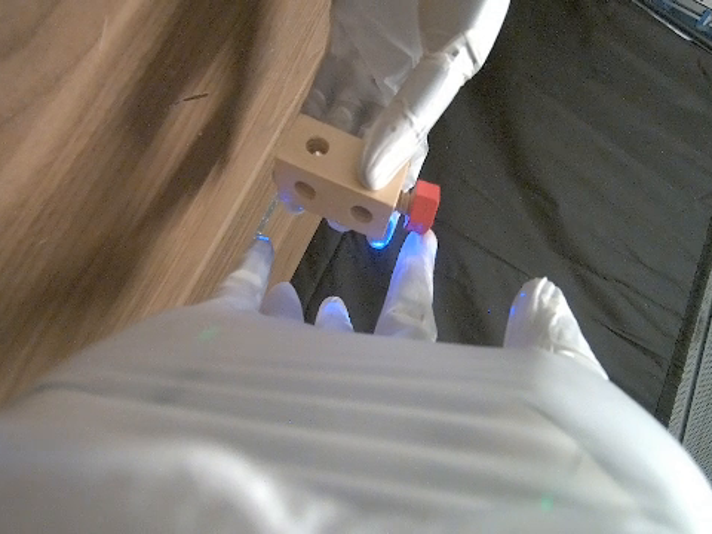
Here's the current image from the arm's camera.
In camera coordinates, the surface at <485, 288> has a depth of 26.4 inches.
In camera coordinates, the surface at <662, 242> has a depth of 28.2 inches.
In camera coordinates, the surface at <651, 229> has a depth of 28.4 inches.
In camera coordinates, the surface at <295, 180> has a depth of 6.4 inches.
In camera coordinates, the surface at <74, 76> has a depth of 5.8 inches.
In camera coordinates, the surface at <214, 20> has a depth of 8.1 inches.
Measured in 3D, the distance from the surface at <214, 20> to the surface at <662, 242> is 36.8 inches.
The surface at <15, 193> has a depth from the camera of 5.7 inches.
